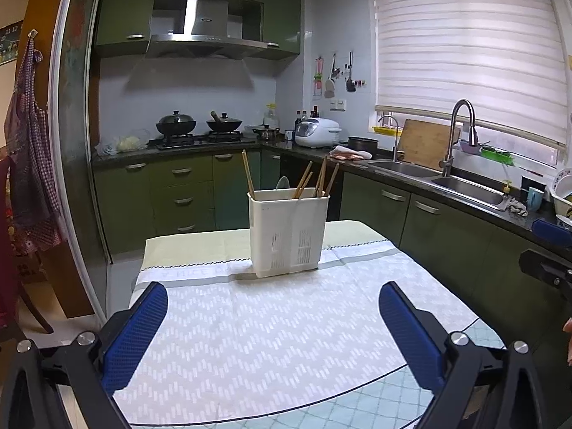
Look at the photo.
Operator: Looking at the picture, what's the actual width of the white slotted plastic utensil holder?
1. 260 millimeters
2. 77 millimeters
3. 476 millimeters
4. 142 millimeters
Robot: 4. 142 millimeters
Operator: From this vantage point, how far off is the bench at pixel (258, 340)?
1. 342 millimeters
2. 1508 millimeters
3. 561 millimeters
4. 920 millimeters
Robot: 1. 342 millimeters
